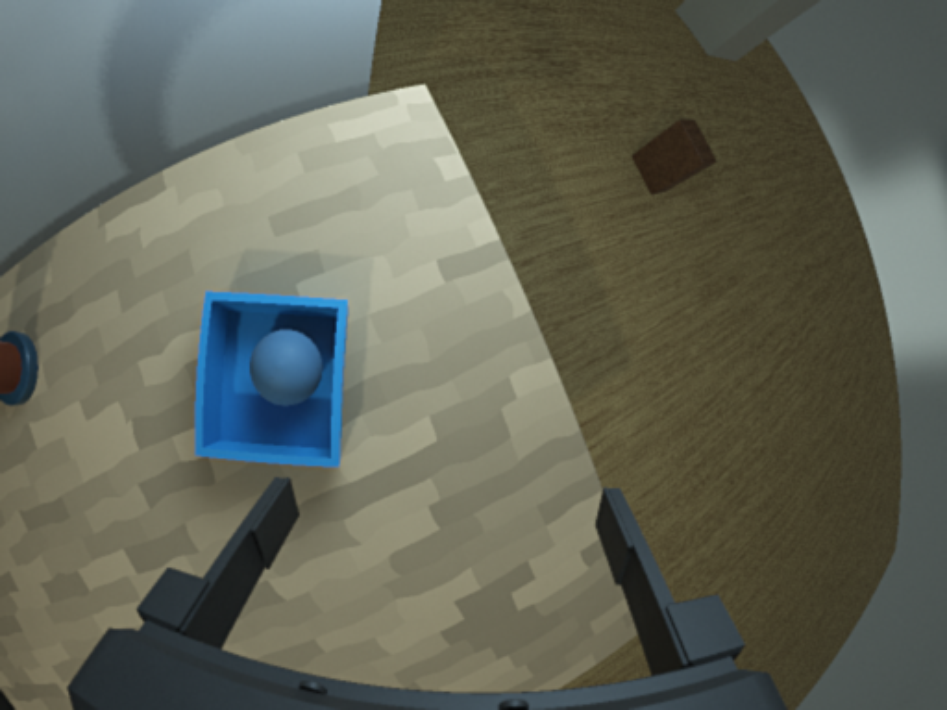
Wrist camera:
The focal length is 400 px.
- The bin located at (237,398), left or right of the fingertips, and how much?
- It comes to 23.0 centimeters left.
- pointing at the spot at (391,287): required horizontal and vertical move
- About 8.1 centimeters left and 2.7 centimeters up.
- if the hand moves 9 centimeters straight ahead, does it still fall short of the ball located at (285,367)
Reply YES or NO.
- YES.
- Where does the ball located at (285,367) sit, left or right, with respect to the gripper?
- Easy: left.
